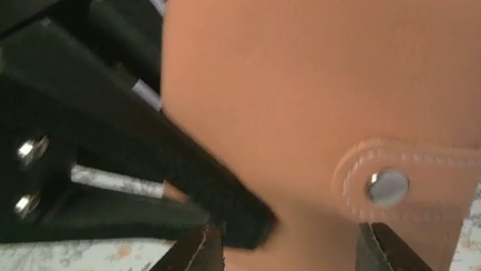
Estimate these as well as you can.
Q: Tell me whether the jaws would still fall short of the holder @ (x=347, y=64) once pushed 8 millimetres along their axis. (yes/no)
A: Yes.
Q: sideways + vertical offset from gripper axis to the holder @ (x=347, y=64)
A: Right by 10 millimetres, then up by 32 millimetres.
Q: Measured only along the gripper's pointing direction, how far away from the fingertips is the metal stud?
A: Approximately 16 millimetres.
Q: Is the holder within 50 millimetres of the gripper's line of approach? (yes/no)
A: Yes.
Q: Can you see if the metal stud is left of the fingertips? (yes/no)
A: No.
